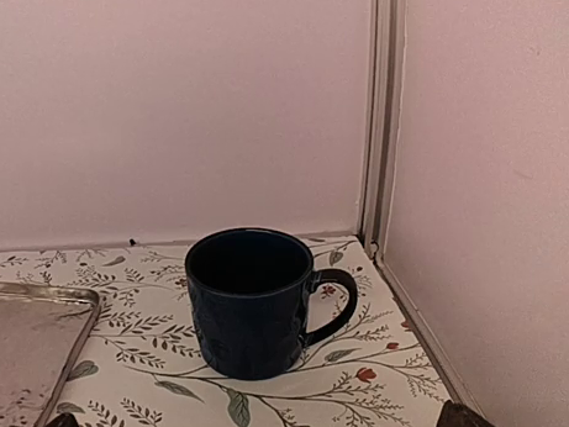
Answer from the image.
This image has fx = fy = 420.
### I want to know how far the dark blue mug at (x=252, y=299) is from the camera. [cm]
~25.0 centimeters

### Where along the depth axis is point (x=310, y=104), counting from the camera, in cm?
~47.4 centimeters

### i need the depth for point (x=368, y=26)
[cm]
~44.7 centimeters

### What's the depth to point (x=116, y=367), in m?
~0.295 meters

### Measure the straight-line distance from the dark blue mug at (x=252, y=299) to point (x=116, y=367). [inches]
~5.4 inches

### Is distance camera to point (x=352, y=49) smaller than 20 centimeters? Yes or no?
no

